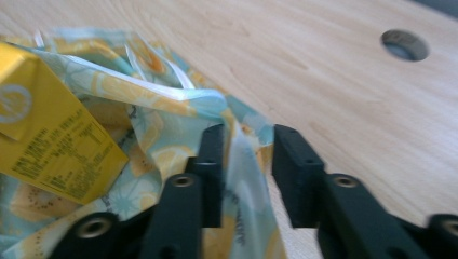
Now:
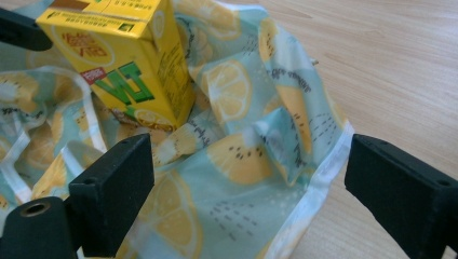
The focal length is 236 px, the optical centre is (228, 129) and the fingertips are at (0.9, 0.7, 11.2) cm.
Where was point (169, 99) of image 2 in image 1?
[58, 183]
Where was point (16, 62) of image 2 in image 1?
out of view
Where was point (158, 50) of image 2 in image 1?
[12, 138]
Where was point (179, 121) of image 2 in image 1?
[88, 197]
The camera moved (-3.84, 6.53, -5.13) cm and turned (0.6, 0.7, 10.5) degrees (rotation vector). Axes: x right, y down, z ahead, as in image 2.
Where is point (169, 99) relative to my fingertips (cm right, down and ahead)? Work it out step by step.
In image 1: (58, 183)
Lens distortion: small
With the camera's turn undone = (58, 183) rotated by (-0.6, -0.7, -10.5) degrees = (66, 217)
Parallax in y = 217 - 99 = 118 px
Pixels from centre = 217 - 129 = 88 px
Depth = (focal length · move down - pixels from centre · move ahead) / parallax = (236 · 6.53 - 88 · (-5.13)) / 118 = (1541.08 - (-451.44)) / 118 = 1992.52 / 118 = 16.9 cm
Right of the camera = (x - centre x) · depth / focal length = (169 - 228) · 16.9 / 236 = -4.2 cm
Down from the camera = (y - centre y) · depth / focal length = (99 - 129) · 16.9 / 236 = -2.1 cm
Offset = (right, down, depth) - fingertips = (-4.2, -2.1, 16.9) - (0.9, 0.7, 11.2) = (-5.1, -2.8, 5.7) cm
Would the fingertips close on that exact spot? no
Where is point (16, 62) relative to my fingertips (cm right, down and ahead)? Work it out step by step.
In image 1: out of view, so can't triangulate
Depth ≈ 19.3 cm
Right of the camera ≈ -17.5 cm
Down from the camera ≈ -5.6 cm
Offset = (right, down, depth) - fingertips = (-17.5, -5.6, 19.3) - (0.9, 0.7, 11.2) = (-18.4, -6.3, 8.1) cm
Would the fingertips close on that exact spot? no
